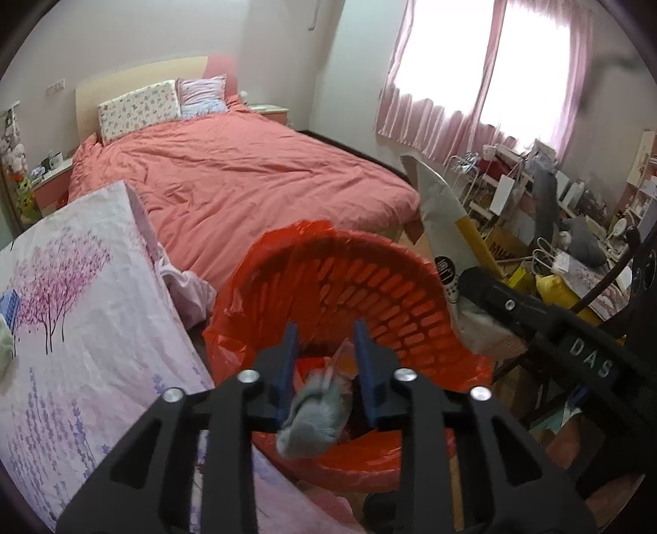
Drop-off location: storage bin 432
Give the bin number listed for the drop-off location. 432
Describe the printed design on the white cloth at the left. Pink trees and purple-blue flowering plants
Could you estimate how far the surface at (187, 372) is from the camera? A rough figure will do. 15 cm
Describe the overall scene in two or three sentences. A bedroom is seen from above a plastic basket lined with a thin bag, with black gripper jaws reaching over it. A bed with pink covers stands against the far wall, and a printed cloth covers a surface on the left. On the right, a cluttered pile of items sits near a bright curtained window.
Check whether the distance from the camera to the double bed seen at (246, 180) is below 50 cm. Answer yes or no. No
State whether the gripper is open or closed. Open
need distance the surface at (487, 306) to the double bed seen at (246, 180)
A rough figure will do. 92 cm
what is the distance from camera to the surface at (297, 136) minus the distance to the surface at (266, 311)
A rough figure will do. 106 cm
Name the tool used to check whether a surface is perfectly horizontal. A spirit level
